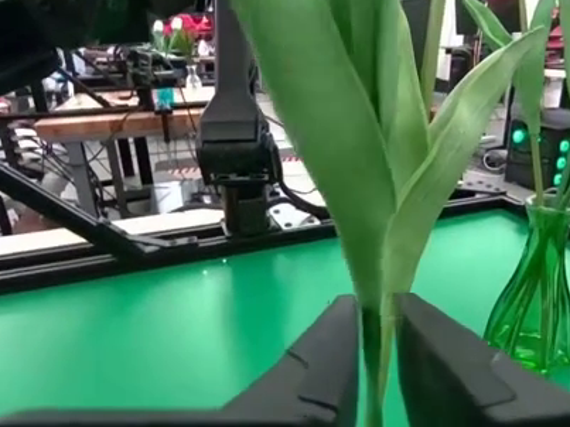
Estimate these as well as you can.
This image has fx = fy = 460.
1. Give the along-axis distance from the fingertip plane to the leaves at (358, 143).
1.7 centimeters.
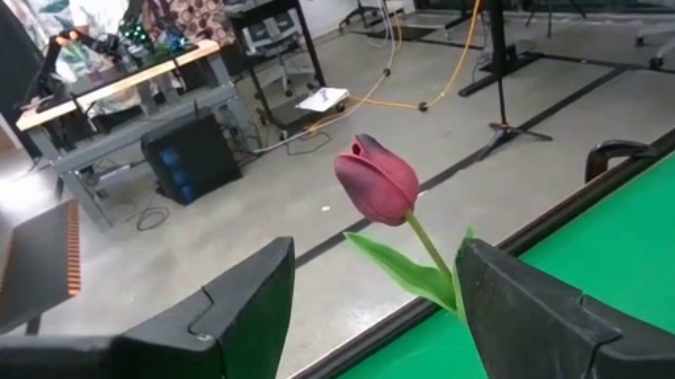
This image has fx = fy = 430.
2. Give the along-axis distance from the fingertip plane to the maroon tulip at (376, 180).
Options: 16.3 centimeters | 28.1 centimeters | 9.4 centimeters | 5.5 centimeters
9.4 centimeters
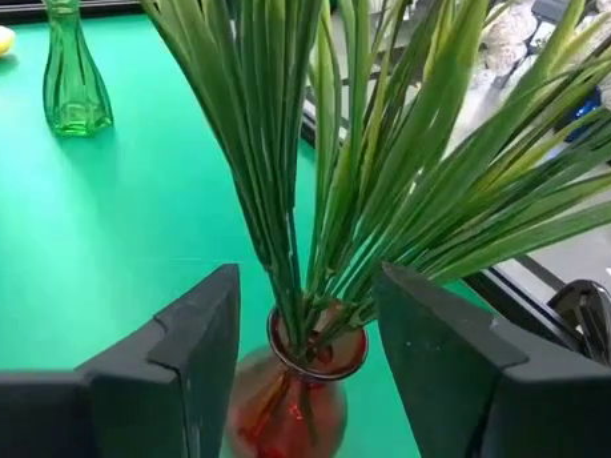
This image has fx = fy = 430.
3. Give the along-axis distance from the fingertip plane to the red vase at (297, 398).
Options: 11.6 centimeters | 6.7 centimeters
6.7 centimeters
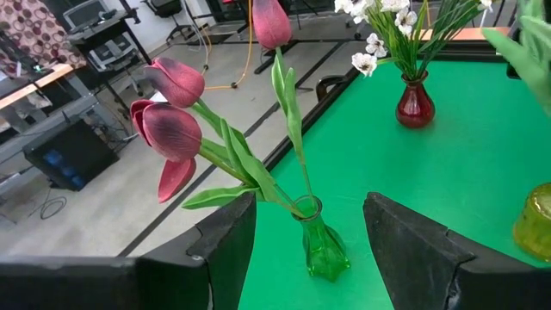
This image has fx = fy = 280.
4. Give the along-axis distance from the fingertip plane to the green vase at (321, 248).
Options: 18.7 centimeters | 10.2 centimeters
18.7 centimeters
